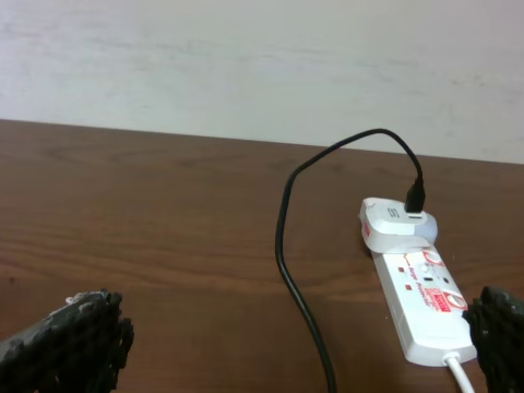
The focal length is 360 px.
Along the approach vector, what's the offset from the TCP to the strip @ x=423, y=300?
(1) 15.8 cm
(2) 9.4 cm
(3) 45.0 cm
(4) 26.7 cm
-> (1) 15.8 cm
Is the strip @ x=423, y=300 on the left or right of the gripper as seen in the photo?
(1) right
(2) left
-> (1) right
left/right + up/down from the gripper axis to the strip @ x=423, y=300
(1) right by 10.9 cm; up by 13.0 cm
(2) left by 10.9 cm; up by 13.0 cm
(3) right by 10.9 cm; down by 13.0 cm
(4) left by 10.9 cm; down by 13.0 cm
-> (3) right by 10.9 cm; down by 13.0 cm
